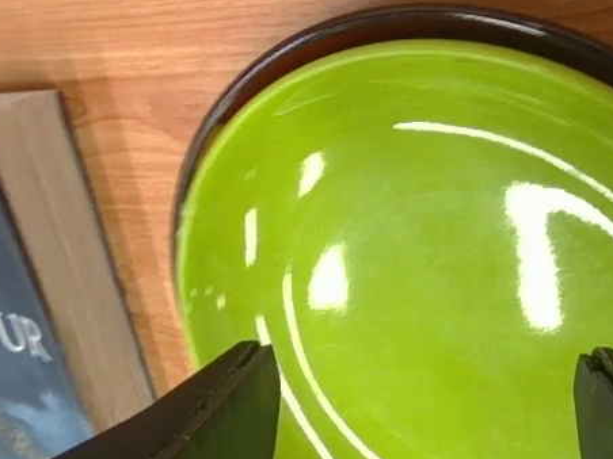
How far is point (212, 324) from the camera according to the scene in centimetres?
22.6

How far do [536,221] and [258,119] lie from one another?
0.062 meters

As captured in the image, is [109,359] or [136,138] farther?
[109,359]

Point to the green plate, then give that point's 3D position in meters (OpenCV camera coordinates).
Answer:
(503, 248), at (0.043, 0.004, 0.185)

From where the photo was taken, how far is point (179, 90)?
0.235 meters

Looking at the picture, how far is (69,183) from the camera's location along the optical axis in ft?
0.853

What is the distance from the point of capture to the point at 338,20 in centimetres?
18.0

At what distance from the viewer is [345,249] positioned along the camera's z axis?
20.5 cm

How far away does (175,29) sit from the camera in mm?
227

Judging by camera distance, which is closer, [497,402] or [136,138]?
[497,402]

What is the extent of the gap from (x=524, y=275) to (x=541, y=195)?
21mm

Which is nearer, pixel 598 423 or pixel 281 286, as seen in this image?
pixel 598 423

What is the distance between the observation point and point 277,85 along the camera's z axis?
18.4 centimetres

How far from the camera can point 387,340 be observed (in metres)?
0.212

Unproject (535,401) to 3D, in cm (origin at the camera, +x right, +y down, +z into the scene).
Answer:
(5.4, 4.0, 19.8)

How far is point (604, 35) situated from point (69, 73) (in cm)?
14.8

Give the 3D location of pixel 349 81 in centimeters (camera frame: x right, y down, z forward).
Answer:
(0.9, -2.9, 17.6)

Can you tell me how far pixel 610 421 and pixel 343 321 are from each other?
108 mm
